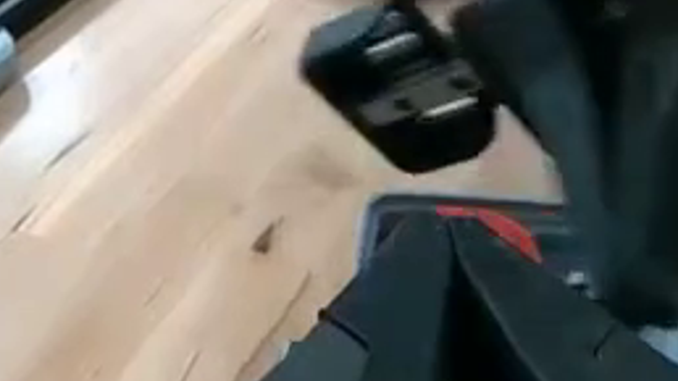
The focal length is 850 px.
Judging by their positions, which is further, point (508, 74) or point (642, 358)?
point (508, 74)

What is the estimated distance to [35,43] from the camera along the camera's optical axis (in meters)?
0.48

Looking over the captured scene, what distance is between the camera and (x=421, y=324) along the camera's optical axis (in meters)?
0.08

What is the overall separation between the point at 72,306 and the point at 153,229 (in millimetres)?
48

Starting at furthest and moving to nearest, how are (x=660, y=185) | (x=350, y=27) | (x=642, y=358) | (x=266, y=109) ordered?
(x=266, y=109) → (x=350, y=27) → (x=660, y=185) → (x=642, y=358)

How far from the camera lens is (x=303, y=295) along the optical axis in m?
0.34

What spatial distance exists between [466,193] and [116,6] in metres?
0.26

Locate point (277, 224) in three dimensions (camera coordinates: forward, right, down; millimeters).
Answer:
(371, -27, 14)

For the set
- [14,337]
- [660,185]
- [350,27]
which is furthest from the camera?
[14,337]

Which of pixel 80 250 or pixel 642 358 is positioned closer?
pixel 642 358

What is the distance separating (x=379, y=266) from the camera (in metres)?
0.09

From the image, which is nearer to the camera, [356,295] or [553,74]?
[356,295]

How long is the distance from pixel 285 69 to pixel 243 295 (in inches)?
6.16

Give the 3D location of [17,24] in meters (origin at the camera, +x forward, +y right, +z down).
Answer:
(0.483, -0.184, -0.095)

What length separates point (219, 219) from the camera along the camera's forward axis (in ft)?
1.23

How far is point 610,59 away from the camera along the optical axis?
0.560 feet

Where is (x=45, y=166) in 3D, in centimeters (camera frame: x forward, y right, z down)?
(40.3, -13.8, -1.2)

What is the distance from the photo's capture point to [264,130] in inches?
16.51

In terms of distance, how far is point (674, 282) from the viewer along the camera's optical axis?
15.3cm

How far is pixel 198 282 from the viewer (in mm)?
349

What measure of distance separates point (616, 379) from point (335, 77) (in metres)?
0.18

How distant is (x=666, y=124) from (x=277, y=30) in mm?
354

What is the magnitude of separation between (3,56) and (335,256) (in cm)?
21.9
